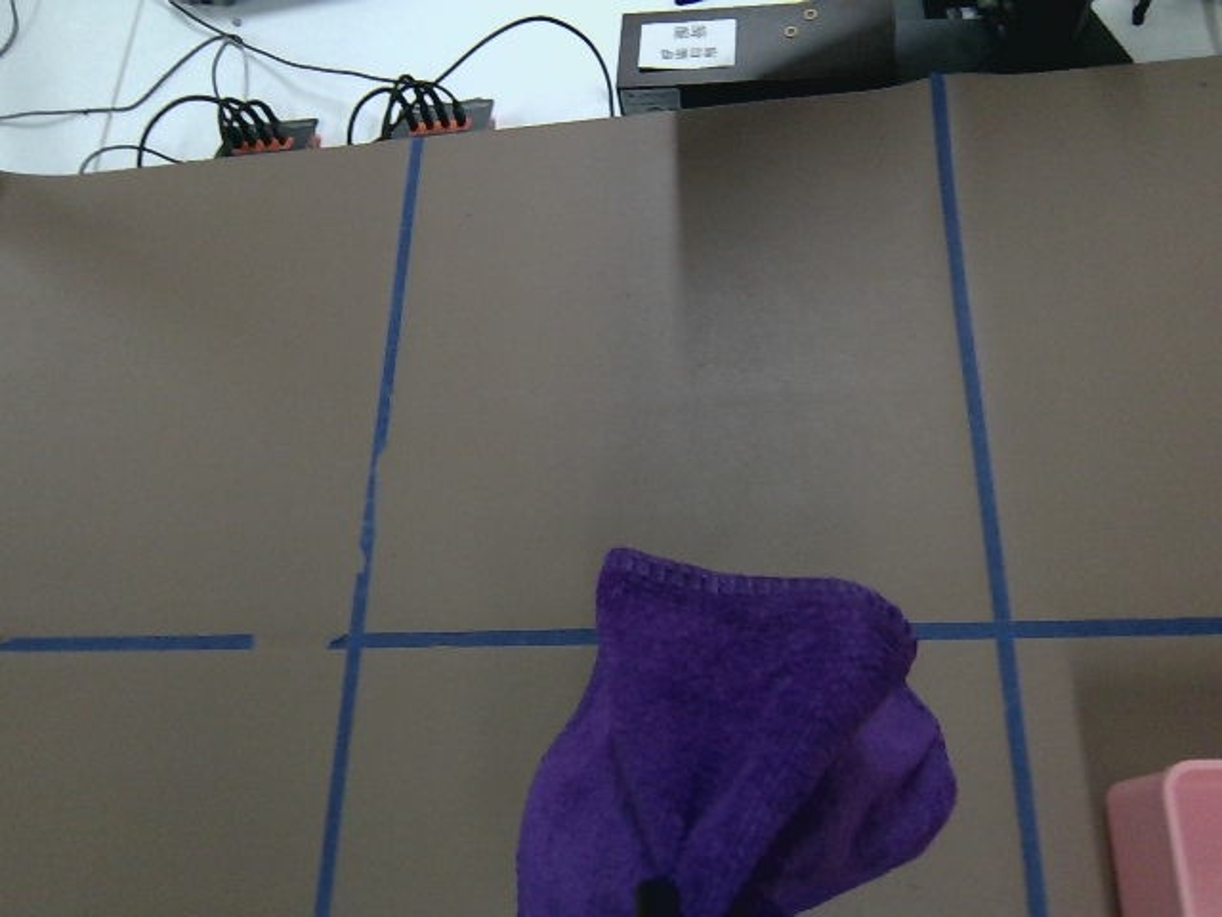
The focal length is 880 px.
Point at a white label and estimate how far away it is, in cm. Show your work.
Location: (673, 46)
Edge pixels: (639, 47), (733, 43)
Size in pixels = √((733 - 639)² + (47 - 43)²) = 94 px
Physical size ≈ 7.9 cm
Depth = focal length · physical size / size in pixels = 880 · 7.9 / 94 = 74.0 cm
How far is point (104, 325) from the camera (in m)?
0.694
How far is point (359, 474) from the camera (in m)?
0.616
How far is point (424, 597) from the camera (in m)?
0.579
